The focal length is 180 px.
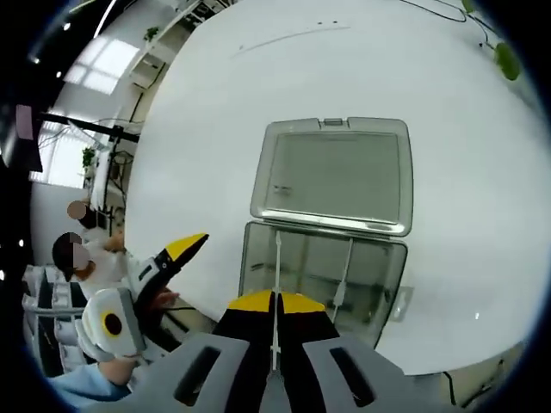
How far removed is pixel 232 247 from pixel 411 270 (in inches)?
9.26

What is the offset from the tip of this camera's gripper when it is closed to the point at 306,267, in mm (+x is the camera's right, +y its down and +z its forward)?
(31, 4, 77)

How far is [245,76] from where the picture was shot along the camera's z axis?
0.278m

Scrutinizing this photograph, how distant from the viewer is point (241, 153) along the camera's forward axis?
261 millimetres

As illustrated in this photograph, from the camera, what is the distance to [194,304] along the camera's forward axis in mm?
294

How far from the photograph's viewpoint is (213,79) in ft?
1.074

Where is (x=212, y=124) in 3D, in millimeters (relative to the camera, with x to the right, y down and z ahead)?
(-121, -163, 302)

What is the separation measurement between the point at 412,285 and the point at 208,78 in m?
0.547

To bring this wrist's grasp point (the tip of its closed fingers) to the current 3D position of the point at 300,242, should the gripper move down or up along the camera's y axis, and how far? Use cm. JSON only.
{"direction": "up", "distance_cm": 2.5}

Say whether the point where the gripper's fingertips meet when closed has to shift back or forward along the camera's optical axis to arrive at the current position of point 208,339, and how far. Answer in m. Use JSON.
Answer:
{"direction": "back", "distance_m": 0.072}

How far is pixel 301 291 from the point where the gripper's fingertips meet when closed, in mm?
89

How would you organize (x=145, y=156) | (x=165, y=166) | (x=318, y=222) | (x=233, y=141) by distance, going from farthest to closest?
(x=145, y=156)
(x=165, y=166)
(x=233, y=141)
(x=318, y=222)

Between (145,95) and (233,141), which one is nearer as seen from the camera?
(233,141)

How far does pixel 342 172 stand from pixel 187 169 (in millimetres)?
288

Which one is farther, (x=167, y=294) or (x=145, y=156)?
(x=145, y=156)

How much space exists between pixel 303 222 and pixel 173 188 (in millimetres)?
304

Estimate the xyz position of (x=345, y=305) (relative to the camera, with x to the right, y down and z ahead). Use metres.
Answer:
(0.079, 0.109, 0.177)

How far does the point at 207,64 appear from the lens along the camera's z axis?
0.357 meters

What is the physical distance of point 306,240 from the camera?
0.674ft

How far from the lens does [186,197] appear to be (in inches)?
12.45

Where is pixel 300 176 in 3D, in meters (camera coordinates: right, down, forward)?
(0.026, -0.035, 0.188)

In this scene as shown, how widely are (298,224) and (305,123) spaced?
0.370ft

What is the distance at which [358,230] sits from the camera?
14.5cm

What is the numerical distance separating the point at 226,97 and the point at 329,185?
0.270m

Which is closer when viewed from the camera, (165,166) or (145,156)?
(165,166)

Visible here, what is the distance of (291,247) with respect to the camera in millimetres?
213

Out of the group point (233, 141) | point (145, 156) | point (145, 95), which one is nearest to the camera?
point (233, 141)
